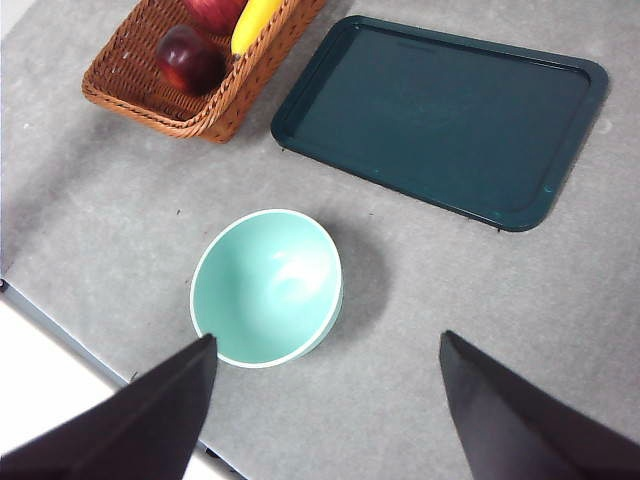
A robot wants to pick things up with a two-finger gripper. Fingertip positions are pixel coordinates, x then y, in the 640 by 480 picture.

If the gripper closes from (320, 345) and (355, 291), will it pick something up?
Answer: No

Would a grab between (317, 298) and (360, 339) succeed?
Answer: Yes

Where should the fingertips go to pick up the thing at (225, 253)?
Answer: [[296, 258], [323, 218]]

